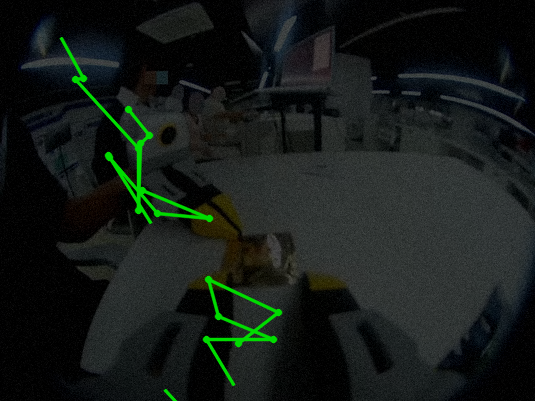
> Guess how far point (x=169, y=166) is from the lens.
About 19.3 cm.
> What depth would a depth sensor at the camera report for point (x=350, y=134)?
About 317.9 cm.
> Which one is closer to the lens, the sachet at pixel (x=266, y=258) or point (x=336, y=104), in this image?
The sachet at pixel (x=266, y=258).
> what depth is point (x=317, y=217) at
About 19.4 cm.
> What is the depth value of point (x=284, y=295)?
About 11.3 cm.
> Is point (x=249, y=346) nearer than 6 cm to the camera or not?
No.
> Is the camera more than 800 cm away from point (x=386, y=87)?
No.
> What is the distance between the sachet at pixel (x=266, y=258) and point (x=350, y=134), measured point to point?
About 374.3 cm.
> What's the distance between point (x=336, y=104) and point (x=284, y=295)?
About 467.9 cm.
